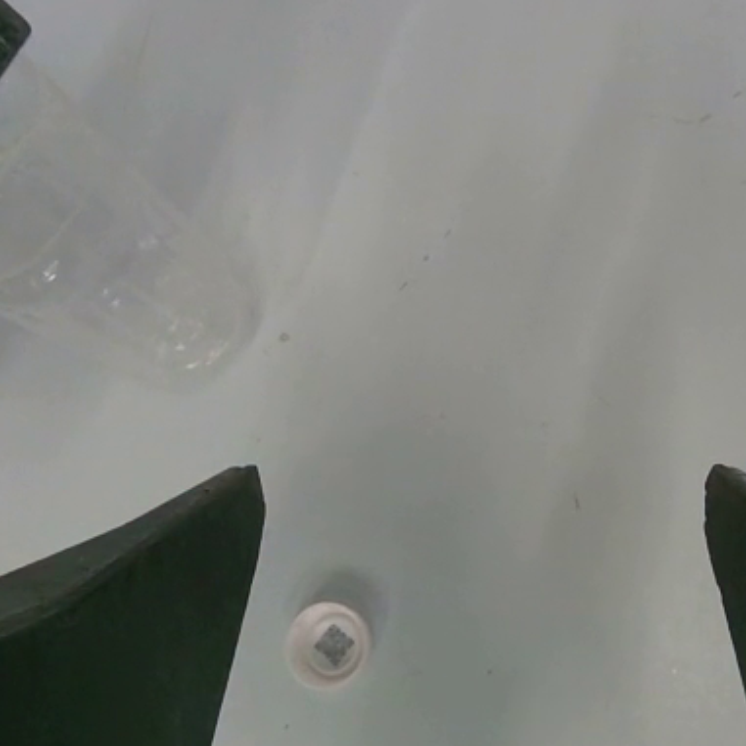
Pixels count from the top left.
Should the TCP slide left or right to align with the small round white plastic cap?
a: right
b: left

b

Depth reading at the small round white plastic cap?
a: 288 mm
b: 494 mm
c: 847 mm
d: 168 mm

a

